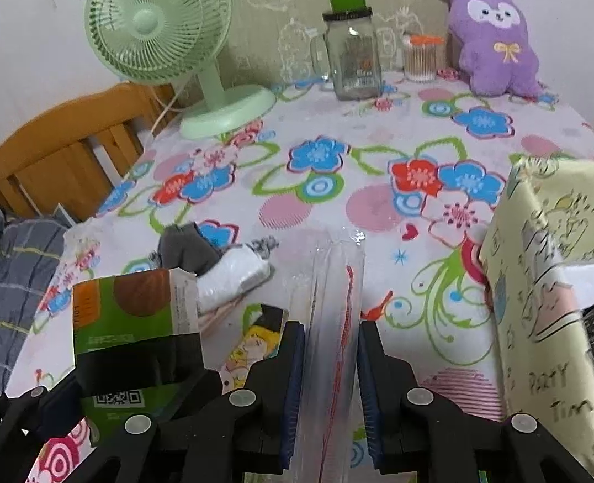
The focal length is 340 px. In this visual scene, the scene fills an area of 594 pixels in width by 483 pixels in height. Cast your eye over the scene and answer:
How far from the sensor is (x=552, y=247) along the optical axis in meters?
0.110

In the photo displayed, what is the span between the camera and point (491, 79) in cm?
39.7

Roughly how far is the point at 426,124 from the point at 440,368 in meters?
0.313

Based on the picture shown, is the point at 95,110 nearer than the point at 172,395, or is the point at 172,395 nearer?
the point at 172,395

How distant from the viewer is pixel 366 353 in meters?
0.096

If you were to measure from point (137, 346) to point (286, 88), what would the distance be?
565mm

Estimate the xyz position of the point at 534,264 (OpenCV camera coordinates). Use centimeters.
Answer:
(10.1, 1.0, 12.0)

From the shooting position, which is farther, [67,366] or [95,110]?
[95,110]

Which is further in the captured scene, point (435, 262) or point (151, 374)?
point (435, 262)

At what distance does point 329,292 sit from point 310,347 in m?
0.020

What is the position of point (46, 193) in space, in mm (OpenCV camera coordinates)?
(-777, -149, 834)

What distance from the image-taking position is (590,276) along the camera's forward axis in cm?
17.5

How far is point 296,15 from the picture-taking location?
1.675 feet

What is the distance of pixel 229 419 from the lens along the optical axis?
0.229 ft

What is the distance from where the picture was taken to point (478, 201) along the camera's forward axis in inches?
10.75

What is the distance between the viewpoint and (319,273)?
0.402 feet

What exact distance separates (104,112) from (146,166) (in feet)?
0.990

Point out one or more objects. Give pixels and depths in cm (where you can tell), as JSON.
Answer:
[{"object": "clear plastic packet", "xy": [329, 338]}, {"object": "glass jar", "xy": [351, 56]}, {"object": "cartoon-print pack", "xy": [255, 344], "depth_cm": 20.4}, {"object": "purple plush", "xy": [495, 40], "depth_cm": 37.4}, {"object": "cotton-swab cup", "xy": [423, 56], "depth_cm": 45.8}, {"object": "green fan", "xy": [166, 34], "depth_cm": 35.0}]
